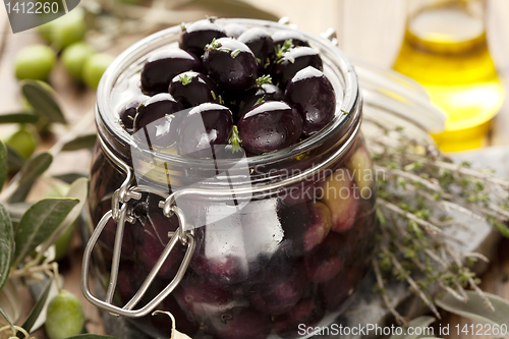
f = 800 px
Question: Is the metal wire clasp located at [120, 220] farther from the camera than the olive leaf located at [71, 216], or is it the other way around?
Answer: I think the olive leaf.

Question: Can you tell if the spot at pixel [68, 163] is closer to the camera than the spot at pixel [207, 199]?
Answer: no

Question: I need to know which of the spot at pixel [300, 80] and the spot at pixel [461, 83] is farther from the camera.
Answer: Probably the spot at pixel [461, 83].

